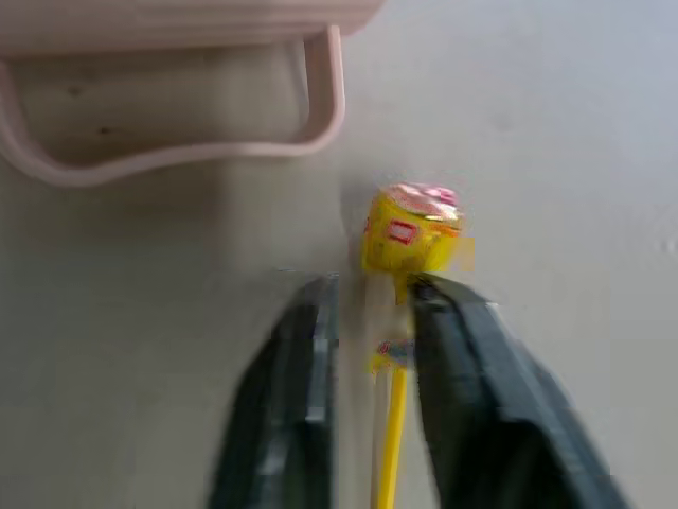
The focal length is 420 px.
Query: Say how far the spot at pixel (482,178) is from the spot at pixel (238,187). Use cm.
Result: Roughly 8.1 centimetres.
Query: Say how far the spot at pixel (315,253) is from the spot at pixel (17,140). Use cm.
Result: Roughly 7.4 centimetres.
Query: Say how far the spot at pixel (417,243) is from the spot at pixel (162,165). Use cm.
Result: Roughly 6.6 centimetres.
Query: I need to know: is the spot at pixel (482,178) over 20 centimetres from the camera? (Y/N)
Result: N
